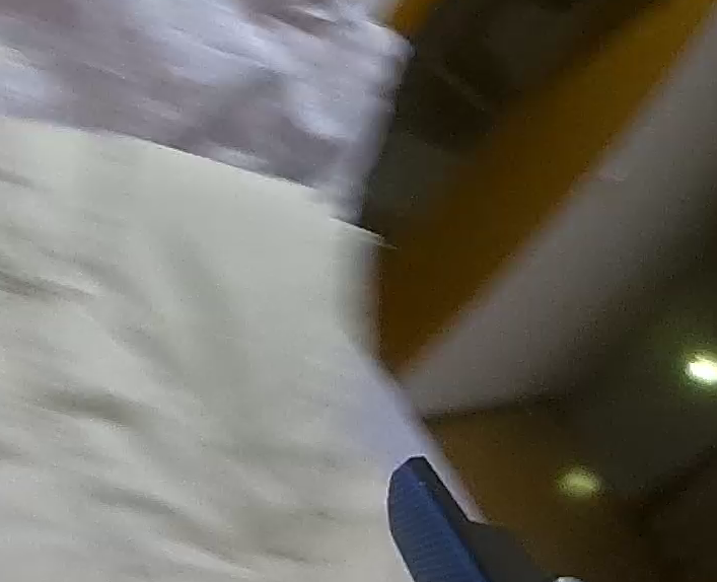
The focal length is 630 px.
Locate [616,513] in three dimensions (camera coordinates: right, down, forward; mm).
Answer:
(1694, 1323, 3504)

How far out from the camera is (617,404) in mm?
3634

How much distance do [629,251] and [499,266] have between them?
96.0cm

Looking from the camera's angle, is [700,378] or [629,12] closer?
[629,12]

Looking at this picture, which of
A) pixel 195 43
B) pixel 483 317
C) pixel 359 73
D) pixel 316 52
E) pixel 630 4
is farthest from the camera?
pixel 483 317

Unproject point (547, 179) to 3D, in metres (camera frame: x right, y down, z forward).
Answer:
(0.547, -0.306, 1.697)

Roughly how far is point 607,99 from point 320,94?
126.0 cm

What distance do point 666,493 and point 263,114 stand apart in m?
3.758

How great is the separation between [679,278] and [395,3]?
3.297 m

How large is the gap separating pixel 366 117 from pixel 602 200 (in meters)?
1.305

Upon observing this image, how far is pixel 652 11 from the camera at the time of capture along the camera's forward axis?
151.0 cm

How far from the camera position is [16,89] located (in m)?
0.397

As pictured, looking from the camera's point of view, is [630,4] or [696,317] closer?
[630,4]

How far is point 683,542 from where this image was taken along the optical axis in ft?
10.770

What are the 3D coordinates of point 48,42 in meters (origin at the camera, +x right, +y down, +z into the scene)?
(-0.224, -0.195, 0.403)

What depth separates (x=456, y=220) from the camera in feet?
6.029

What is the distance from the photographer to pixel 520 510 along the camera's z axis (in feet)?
8.574

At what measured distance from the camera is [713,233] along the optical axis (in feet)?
10.886

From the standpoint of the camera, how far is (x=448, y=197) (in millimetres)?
1859

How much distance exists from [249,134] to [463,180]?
1346 millimetres

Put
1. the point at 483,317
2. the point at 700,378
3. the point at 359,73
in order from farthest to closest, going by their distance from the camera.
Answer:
the point at 700,378
the point at 483,317
the point at 359,73

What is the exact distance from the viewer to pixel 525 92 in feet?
5.669
